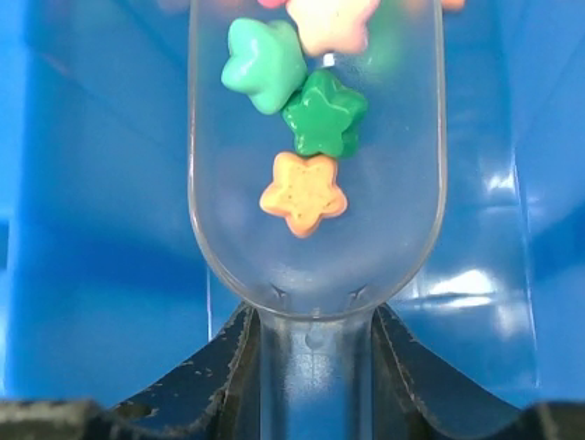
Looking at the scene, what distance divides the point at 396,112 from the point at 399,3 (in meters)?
0.03

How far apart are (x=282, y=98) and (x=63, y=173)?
0.186 feet

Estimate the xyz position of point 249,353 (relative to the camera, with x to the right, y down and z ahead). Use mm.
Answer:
(-8, 25, 104)

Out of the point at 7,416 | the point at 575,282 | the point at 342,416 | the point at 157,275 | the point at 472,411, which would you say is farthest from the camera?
the point at 157,275

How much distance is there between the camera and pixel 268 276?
0.13m

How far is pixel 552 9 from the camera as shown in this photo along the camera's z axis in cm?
16.0

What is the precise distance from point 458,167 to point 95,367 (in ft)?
0.50

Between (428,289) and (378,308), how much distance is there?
89 millimetres

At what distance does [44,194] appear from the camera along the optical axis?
0.13m

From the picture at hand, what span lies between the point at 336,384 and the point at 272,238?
0.04 metres

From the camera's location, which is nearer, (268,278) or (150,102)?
(268,278)

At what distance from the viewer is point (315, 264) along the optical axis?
13.2cm

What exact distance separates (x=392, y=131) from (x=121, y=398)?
103 mm

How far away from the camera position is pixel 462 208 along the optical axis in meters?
0.22

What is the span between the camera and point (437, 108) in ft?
0.44

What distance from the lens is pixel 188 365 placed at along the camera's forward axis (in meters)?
0.10

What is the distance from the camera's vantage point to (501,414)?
71 mm

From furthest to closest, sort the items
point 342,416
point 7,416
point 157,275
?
point 157,275 → point 342,416 → point 7,416

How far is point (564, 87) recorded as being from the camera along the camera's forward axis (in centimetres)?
15.3

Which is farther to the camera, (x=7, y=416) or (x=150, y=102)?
(x=150, y=102)

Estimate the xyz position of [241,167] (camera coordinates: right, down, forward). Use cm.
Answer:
(-1.2, -1.3, 13.4)

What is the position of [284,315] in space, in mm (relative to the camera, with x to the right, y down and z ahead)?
(-2, 22, 123)

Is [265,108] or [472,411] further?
[265,108]
